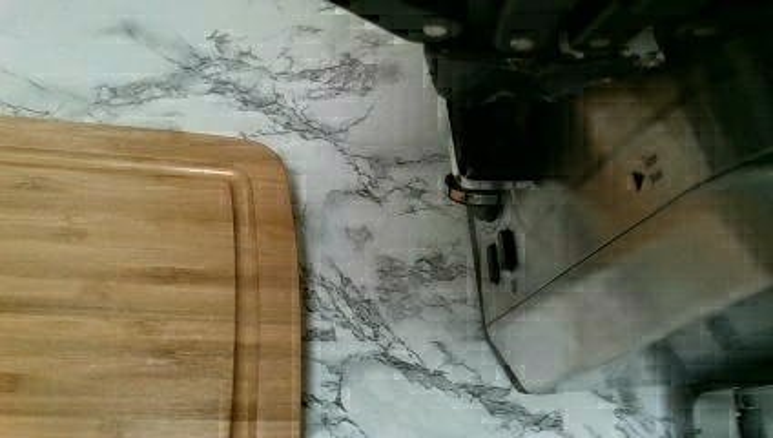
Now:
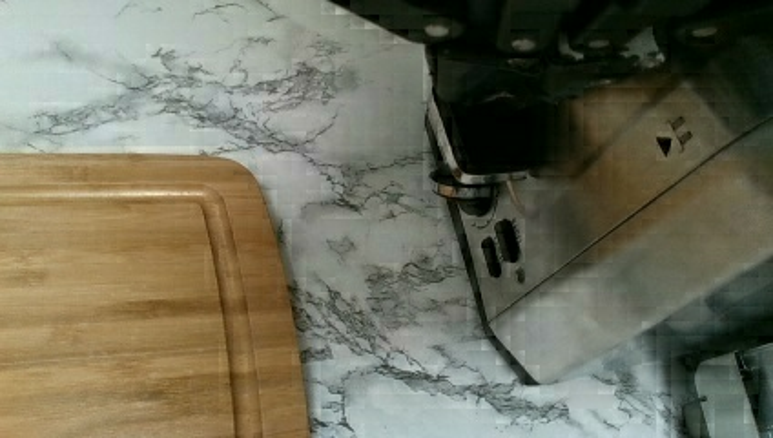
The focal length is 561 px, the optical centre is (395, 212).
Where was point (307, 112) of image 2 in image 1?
[344, 102]
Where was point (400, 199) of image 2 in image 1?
[422, 196]
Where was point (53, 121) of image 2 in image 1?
[112, 93]
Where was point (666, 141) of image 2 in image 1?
[640, 176]
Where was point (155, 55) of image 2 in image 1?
[210, 38]
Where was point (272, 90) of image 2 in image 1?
[314, 79]
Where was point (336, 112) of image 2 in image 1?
[372, 104]
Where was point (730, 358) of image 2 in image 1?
[729, 395]
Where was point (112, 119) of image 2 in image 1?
[163, 96]
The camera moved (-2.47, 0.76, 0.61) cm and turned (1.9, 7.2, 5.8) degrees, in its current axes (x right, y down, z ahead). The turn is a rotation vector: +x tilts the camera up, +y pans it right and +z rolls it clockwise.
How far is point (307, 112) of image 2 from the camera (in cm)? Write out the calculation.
Same point in image 1: (344, 102)
Lens distortion: small
With the camera's turn undone = (344, 102) rotated by (-1.9, -7.2, -5.8) degrees = (262, 129)
Shift in x = 262 − 307 = -45 px
Pixels from centre = 262 − 395 = -133 px
Depth = (focal length × move right − pixels from centre × move ahead) / shift = (561 × (-2.47) − (-133) × 0.61) / (-45) = (-1385.67 − (-81.13)) / (-45) = -1304.54 / (-45) = 29.0 cm
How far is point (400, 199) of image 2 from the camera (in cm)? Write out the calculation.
Same point in image 1: (422, 196)
Lens distortion: small
With the camera's turn undone = (422, 196) rotated by (-1.9, -7.2, -5.8) degrees = (351, 216)
Shift in x = 351 − 400 = -49 px
Pixels from centre = 351 − 395 = -44 px
Depth = (focal length × move right − pixels from centre × move ahead) / shift = (561 × (-2.47) − (-44) × 0.61) / (-49) = (-1385.67 − (-26.84)) / (-49) = -1358.83 / (-49) = 27.7 cm
